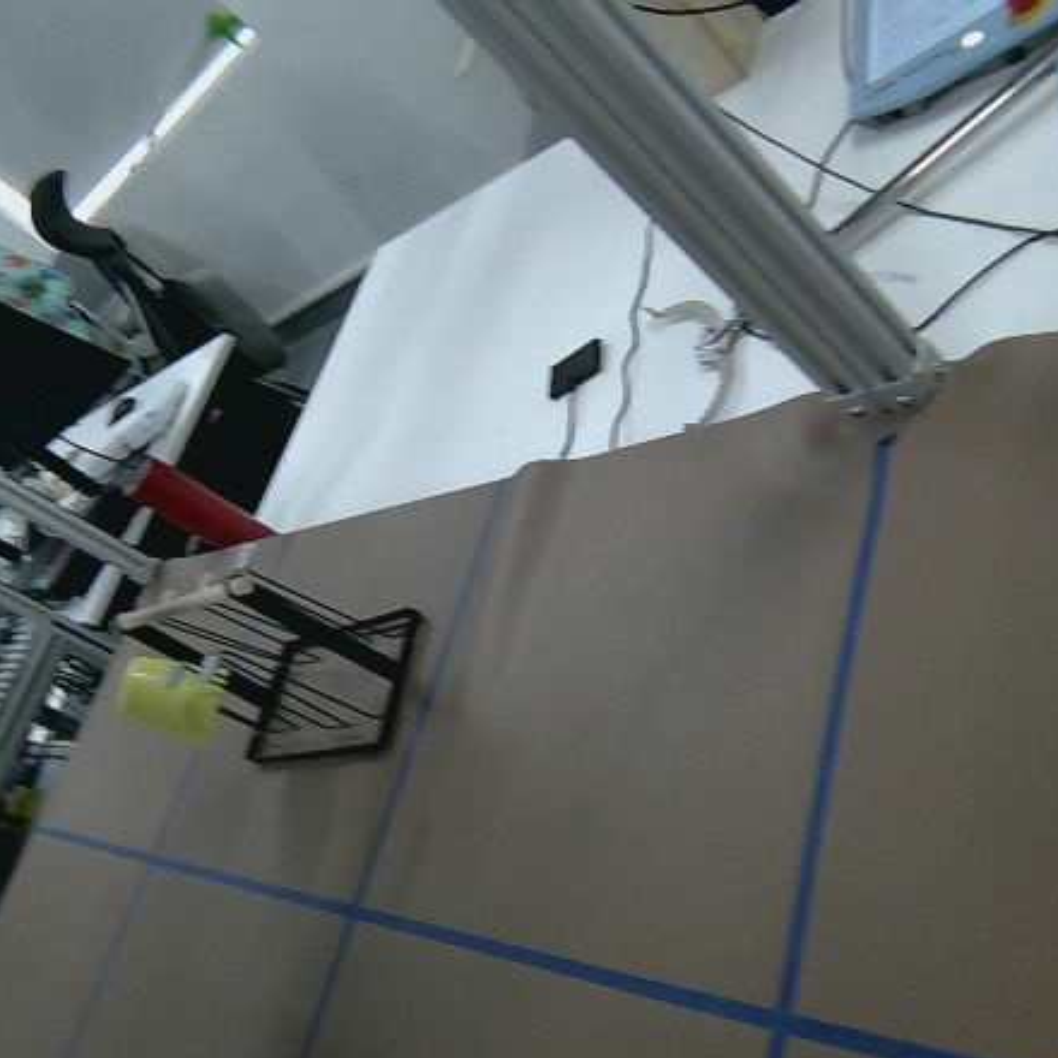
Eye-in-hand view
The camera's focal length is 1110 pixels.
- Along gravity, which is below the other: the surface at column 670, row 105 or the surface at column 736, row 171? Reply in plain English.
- The surface at column 736, row 171 is lower.
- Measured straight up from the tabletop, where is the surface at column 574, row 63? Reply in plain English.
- Its height is 27.5 centimetres.
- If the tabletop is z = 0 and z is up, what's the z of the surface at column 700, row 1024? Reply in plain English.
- It's 0.0 centimetres up.
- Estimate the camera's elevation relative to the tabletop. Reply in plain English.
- It's 48.9 centimetres up.
